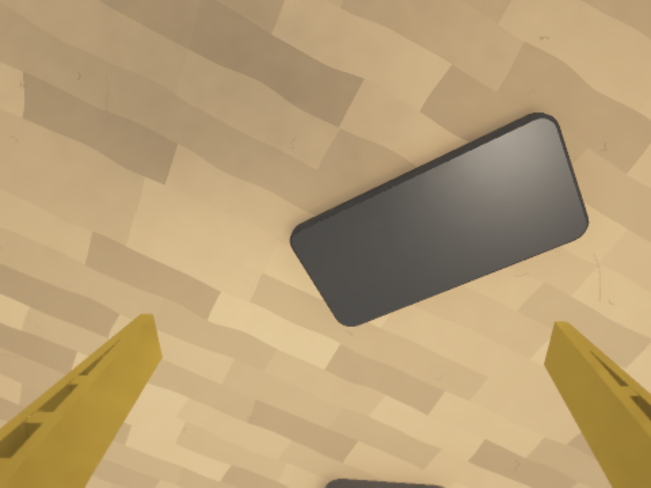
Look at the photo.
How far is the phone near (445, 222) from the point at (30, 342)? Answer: 272 mm
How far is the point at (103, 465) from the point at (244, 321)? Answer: 184 mm
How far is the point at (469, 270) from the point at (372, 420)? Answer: 130 mm
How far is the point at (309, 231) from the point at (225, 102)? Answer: 74 mm
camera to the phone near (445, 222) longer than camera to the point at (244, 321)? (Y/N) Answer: N
